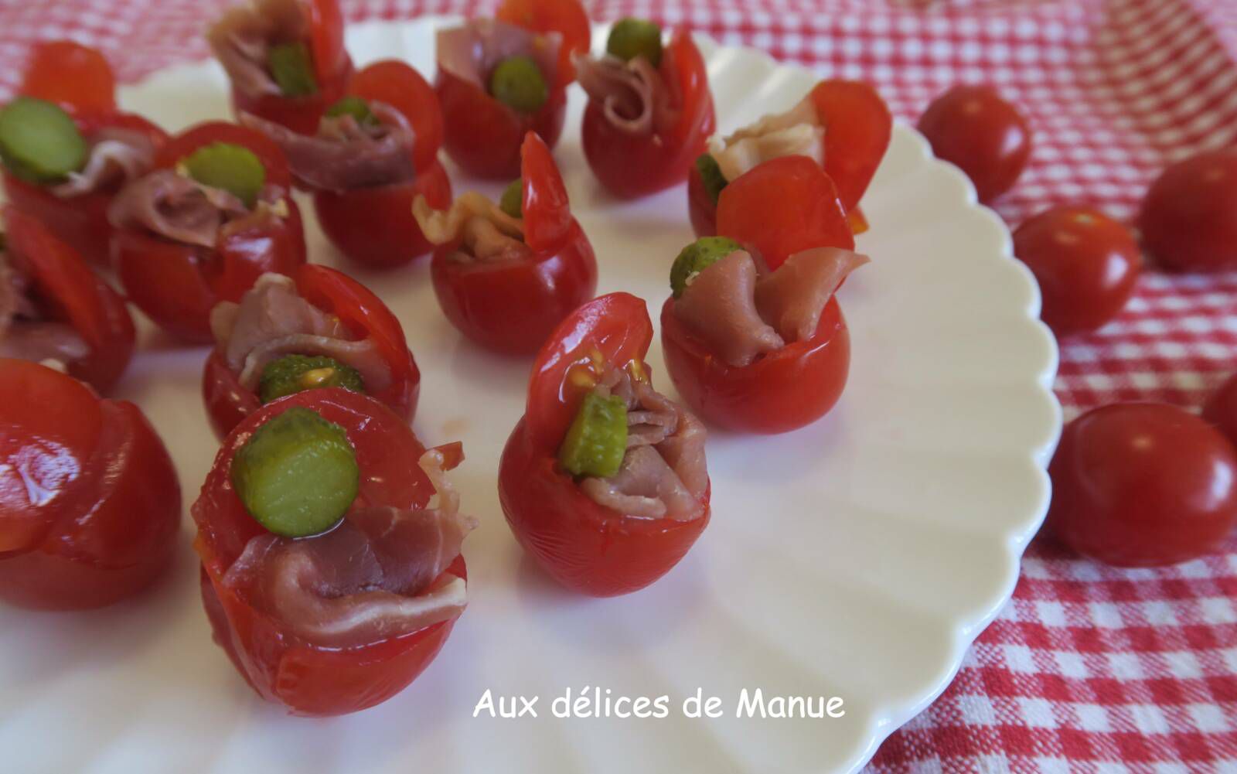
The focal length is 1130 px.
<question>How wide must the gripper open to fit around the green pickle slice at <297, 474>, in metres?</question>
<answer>Around 0.015 m across.</answer>
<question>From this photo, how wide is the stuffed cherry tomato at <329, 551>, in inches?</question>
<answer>Looks like 1.3 in.</answer>
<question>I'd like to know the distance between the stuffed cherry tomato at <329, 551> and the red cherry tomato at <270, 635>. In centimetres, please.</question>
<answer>My estimate is 1.3 cm.</answer>
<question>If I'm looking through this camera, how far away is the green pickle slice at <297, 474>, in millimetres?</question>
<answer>It's roughly 138 mm from the lens.</answer>
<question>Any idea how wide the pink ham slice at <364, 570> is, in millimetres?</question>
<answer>Somewhere near 16 mm.</answer>
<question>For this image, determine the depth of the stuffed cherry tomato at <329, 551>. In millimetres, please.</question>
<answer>About 143 mm from the camera.</answer>
